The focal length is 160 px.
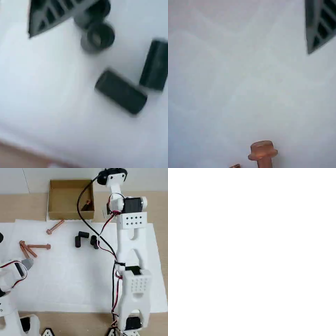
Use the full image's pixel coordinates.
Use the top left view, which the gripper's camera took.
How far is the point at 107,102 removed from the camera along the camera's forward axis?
0.866 ft

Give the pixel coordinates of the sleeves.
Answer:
(121, 92)

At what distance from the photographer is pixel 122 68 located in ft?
0.881

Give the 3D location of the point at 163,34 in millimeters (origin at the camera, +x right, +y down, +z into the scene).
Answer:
(135, -84, 277)

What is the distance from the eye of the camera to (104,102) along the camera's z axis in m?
0.264

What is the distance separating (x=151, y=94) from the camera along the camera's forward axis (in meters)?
0.270

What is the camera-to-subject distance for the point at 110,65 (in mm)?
267

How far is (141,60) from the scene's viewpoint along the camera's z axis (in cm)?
27.1

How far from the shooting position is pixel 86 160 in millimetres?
256

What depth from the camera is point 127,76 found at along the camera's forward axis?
268 mm
